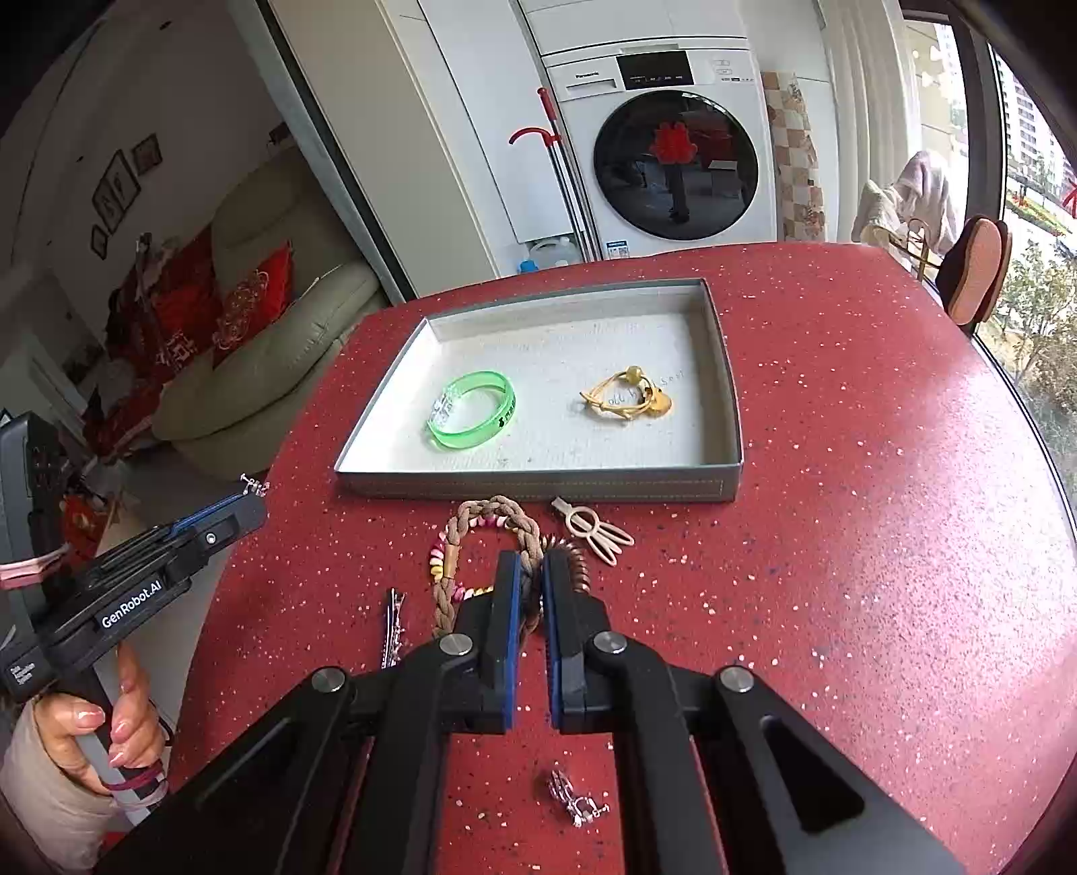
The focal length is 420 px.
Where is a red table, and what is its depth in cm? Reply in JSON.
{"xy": [841, 539], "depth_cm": 18.7}
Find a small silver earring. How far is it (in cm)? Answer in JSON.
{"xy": [572, 798], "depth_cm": 15.2}
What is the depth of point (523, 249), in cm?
128.1
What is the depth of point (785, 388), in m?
0.264
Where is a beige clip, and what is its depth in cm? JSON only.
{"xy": [599, 529], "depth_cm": 24.2}
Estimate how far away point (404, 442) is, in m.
0.354
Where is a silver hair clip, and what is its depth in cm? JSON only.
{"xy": [394, 626], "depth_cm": 23.8}
